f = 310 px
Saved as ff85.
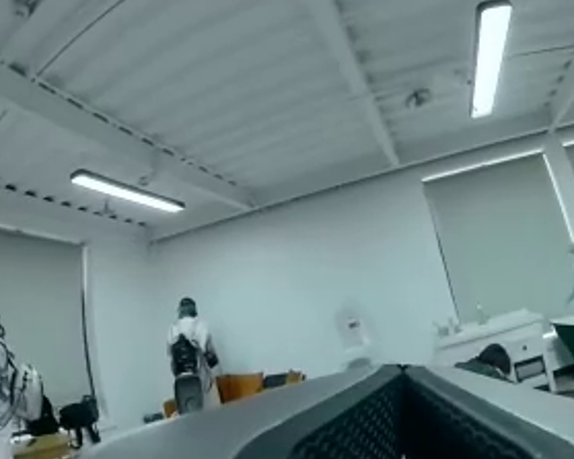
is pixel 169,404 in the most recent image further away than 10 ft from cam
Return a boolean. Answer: true
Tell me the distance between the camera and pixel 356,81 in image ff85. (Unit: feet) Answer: Pixel 356,81 in image ff85 appears at a camera distance of 6.5 ft.
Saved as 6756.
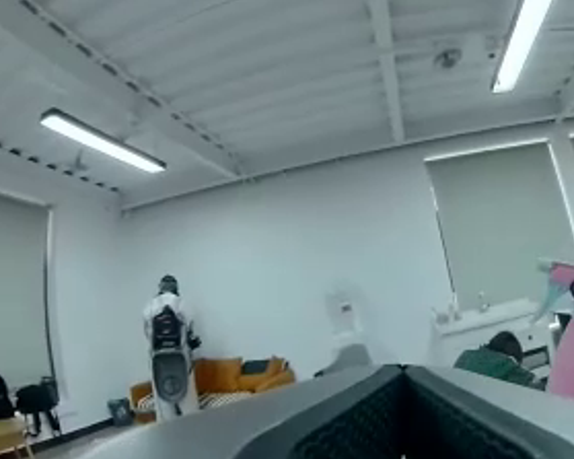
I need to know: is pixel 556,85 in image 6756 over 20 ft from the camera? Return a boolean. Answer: false
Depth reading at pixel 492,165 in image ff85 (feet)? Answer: Looking through the camera, pixel 492,165 in image ff85 is about 10.2 ft away.
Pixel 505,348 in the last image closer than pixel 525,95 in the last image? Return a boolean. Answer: true
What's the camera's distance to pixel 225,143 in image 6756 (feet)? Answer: The distance between the camera and pixel 225,143 in image 6756 comes out to 11.5 ft.
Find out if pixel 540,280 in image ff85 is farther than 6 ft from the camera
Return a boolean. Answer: true
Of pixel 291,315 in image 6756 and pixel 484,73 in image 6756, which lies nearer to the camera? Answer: Measured from the camera, the closer of pixel 291,315 in image 6756 and pixel 484,73 in image 6756 is pixel 484,73 in image 6756.
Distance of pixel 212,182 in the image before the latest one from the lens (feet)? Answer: The range from the camera to pixel 212,182 in the image before the latest one is 12.2 ft.
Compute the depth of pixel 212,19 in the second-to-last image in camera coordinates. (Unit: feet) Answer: From the lens, pixel 212,19 in the second-to-last image is about 5.7 ft away.
